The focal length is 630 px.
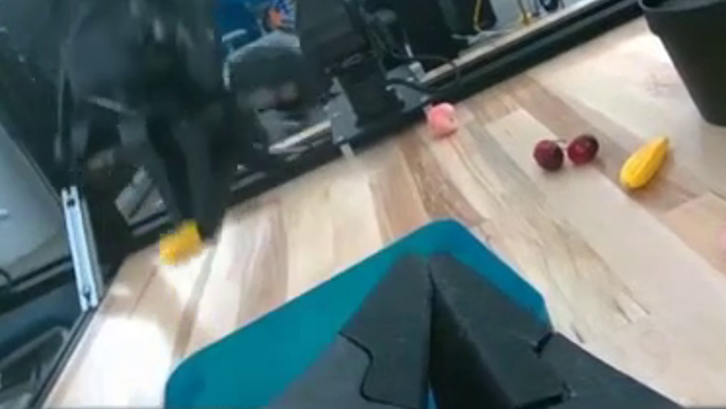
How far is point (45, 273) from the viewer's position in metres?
0.80

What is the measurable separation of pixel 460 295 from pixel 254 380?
0.981 ft

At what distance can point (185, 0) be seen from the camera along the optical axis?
15.39 inches

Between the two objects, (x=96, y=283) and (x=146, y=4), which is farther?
(x=96, y=283)

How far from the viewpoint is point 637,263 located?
367 mm

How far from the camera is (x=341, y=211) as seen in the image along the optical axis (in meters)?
0.61

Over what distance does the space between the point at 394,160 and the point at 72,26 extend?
373 mm

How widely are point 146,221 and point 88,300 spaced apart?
144 millimetres

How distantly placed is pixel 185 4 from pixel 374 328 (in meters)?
0.36

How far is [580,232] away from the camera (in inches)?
16.44

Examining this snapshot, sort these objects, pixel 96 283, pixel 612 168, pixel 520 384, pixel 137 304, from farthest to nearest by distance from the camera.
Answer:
pixel 96 283 → pixel 137 304 → pixel 612 168 → pixel 520 384

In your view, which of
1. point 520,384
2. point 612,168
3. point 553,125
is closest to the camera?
point 520,384

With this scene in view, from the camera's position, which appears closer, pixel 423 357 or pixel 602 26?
pixel 423 357

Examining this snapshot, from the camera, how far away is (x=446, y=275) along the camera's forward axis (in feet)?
0.31

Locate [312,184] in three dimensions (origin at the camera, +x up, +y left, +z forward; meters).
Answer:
(0.024, 0.057, 0.717)

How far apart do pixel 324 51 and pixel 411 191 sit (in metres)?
0.21

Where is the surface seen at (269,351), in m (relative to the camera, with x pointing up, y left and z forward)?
(-0.083, 0.053, 0.363)

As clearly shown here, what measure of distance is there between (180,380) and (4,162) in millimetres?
3998

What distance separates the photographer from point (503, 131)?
61.1cm

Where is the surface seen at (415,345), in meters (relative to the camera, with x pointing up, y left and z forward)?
(-0.016, -0.006, 0.073)

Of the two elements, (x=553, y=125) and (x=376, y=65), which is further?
(x=376, y=65)

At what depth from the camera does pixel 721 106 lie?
0.44 metres

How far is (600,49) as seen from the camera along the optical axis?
67.9cm
